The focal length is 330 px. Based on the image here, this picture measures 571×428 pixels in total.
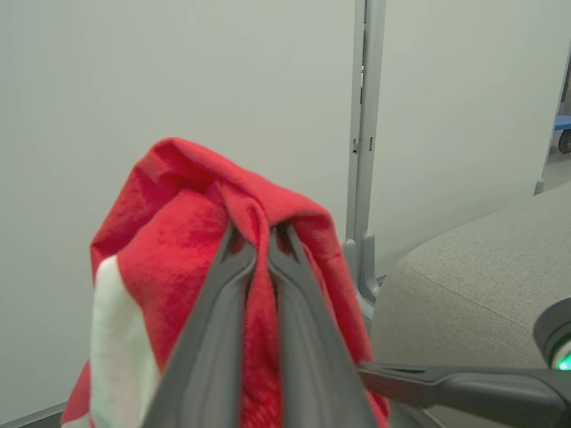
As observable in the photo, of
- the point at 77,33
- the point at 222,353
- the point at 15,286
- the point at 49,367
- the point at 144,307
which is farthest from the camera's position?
the point at 49,367

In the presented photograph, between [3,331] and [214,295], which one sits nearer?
[214,295]

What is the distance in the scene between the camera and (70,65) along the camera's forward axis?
0.417 metres

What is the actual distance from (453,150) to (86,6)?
95.7 cm

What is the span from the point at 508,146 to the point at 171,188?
4.281 feet

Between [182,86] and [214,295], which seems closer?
[214,295]

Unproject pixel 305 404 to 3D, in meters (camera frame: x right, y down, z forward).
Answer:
(0.003, 0.032, 0.057)

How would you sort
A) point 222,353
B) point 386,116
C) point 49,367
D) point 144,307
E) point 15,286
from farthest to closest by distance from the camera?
1. point 386,116
2. point 49,367
3. point 15,286
4. point 144,307
5. point 222,353

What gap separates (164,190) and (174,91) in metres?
0.468

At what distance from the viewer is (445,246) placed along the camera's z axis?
1.993 ft

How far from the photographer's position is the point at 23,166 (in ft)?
1.399

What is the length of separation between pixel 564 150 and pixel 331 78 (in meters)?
2.950

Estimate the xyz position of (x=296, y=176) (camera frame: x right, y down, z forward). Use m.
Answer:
(0.023, -0.082, 0.710)

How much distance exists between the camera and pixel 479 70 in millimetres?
928

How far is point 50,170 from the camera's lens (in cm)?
44.9

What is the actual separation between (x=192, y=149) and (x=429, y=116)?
0.905 metres

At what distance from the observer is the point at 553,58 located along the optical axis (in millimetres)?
1124

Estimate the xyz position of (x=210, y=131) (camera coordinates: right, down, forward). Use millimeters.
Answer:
(-134, -148, 571)

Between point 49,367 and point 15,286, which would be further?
point 49,367

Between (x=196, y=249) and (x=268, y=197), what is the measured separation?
0.027 metres

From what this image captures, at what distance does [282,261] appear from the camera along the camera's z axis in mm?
81

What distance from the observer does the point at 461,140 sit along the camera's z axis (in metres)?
0.985

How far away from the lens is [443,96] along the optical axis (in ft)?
2.892
